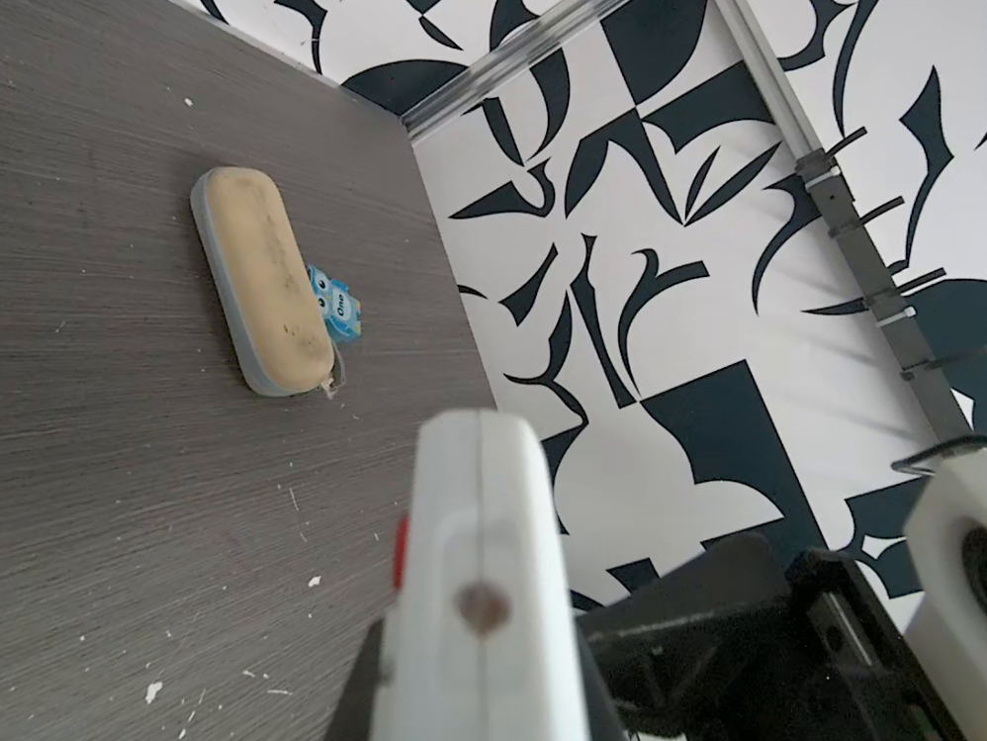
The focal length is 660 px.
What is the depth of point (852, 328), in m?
0.723
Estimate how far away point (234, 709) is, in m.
0.399
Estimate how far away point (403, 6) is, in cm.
79.8
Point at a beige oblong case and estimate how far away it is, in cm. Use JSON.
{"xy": [263, 279], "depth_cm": 50.7}
